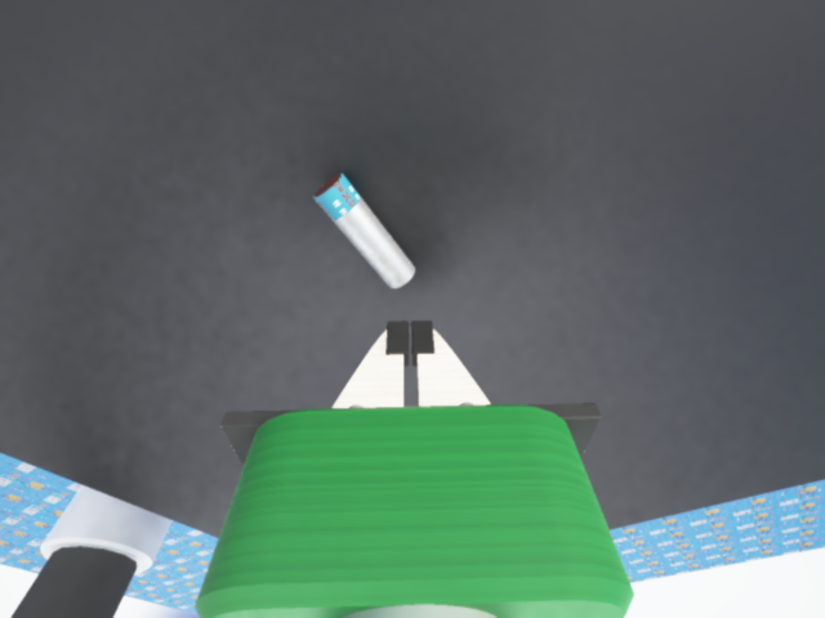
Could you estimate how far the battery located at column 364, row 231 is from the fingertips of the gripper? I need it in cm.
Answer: 5.0
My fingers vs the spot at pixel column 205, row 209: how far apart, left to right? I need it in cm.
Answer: 8.3 to the left
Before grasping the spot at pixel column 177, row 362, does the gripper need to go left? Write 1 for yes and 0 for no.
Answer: 1
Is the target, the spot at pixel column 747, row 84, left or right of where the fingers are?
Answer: right
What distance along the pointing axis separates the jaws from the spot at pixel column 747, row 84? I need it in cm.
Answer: 1.6
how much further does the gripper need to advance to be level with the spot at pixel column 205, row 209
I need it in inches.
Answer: 0.7
